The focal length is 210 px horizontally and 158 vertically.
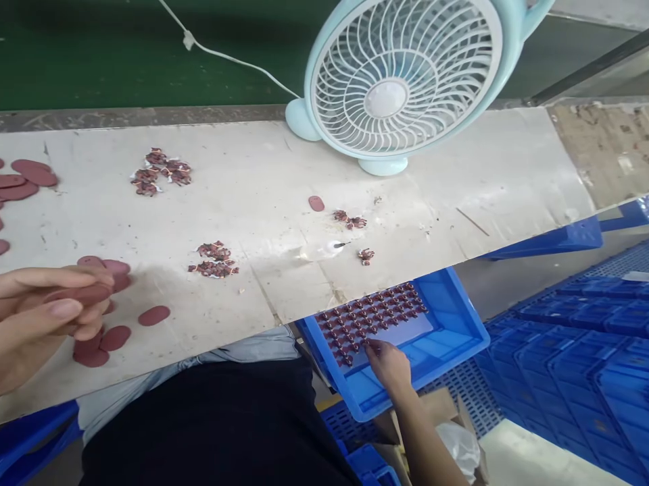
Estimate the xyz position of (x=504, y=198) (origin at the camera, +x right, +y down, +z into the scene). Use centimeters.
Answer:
(38.6, -12.7, 54.6)

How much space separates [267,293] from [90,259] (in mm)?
221

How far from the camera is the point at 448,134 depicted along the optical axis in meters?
0.304

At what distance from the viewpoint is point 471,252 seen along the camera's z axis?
47.1 cm

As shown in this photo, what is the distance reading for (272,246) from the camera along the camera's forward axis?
0.300 m

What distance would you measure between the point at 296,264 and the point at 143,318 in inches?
8.39

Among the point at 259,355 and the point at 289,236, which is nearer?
the point at 289,236

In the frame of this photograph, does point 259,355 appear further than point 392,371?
No

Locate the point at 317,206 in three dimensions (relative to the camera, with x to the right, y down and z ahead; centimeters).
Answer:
(-1.4, -7.7, 34.3)

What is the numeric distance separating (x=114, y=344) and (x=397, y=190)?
519 millimetres

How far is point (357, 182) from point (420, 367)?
60.7 centimetres

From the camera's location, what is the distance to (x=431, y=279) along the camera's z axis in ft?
2.169

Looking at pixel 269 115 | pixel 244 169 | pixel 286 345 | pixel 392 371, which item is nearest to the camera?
pixel 244 169

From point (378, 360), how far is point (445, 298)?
11.85 inches

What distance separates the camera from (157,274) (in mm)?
233

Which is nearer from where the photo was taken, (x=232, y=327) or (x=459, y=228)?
(x=232, y=327)

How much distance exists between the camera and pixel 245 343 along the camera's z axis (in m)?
0.360

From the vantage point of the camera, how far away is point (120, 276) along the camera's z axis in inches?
8.55

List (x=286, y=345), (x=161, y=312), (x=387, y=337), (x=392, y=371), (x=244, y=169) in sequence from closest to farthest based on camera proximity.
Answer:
(x=161, y=312) → (x=244, y=169) → (x=286, y=345) → (x=392, y=371) → (x=387, y=337)

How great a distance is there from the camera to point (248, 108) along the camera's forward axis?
324 millimetres

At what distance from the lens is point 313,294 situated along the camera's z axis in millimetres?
312

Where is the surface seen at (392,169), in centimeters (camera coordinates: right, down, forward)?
(10.7, -16.1, 38.2)

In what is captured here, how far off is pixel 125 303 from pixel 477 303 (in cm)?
209.1
